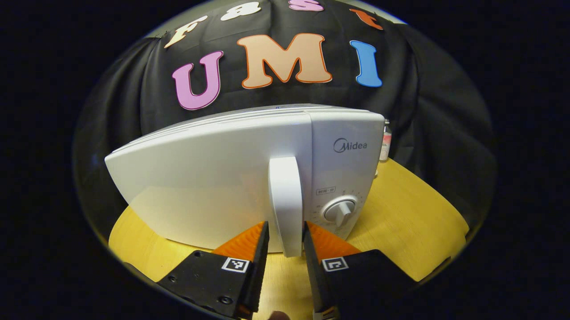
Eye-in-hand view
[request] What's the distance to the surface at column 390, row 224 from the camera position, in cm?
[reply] Roughly 21.5 cm.
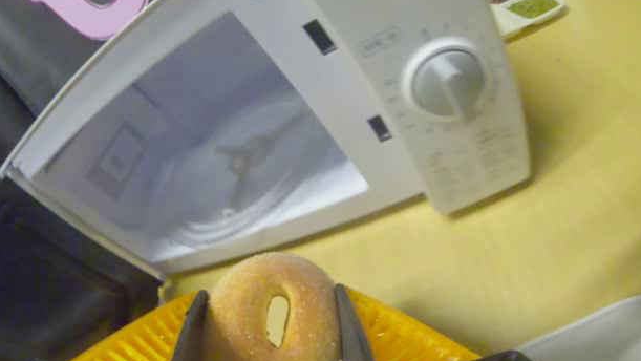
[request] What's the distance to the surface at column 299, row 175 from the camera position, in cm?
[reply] Roughly 31.0 cm.
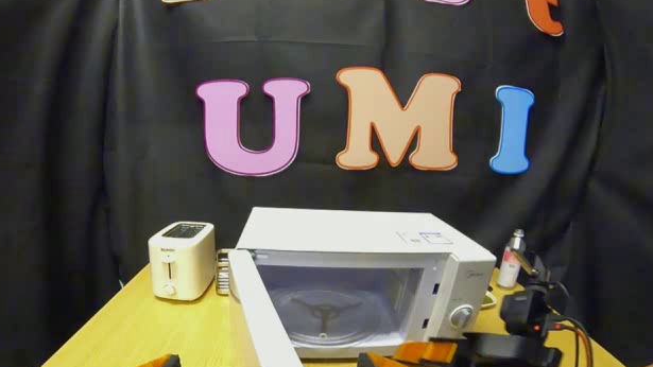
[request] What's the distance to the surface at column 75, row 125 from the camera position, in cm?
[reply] Roughly 67.6 cm.
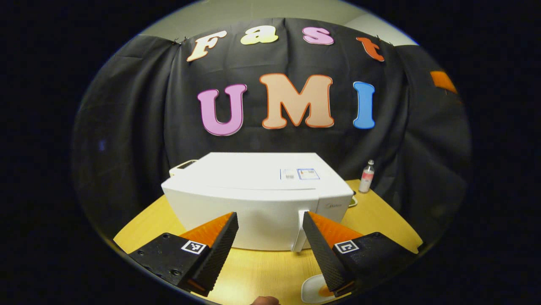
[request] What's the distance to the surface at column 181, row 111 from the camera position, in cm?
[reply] Roughly 61.9 cm.
